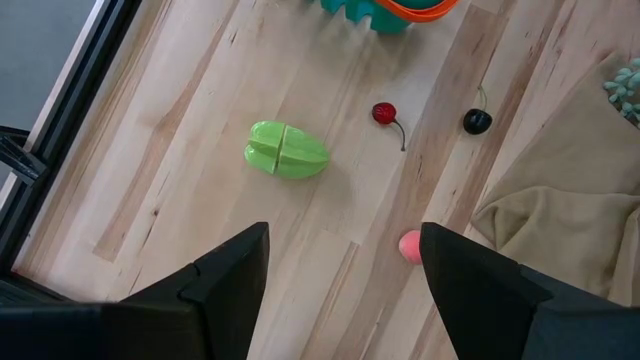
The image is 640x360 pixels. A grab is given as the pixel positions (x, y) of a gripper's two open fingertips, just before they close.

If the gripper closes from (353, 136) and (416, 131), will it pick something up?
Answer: No

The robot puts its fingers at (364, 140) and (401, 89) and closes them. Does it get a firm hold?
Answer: Yes

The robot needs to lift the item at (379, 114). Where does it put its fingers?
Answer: [[365, 102], [401, 127]]

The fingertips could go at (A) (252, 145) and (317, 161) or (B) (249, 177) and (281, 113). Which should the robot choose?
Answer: B

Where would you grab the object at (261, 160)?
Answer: [[278, 187], [301, 123]]

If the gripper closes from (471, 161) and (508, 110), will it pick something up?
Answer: No

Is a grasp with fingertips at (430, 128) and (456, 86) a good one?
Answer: No

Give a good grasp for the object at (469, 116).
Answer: [[461, 102], [483, 143]]

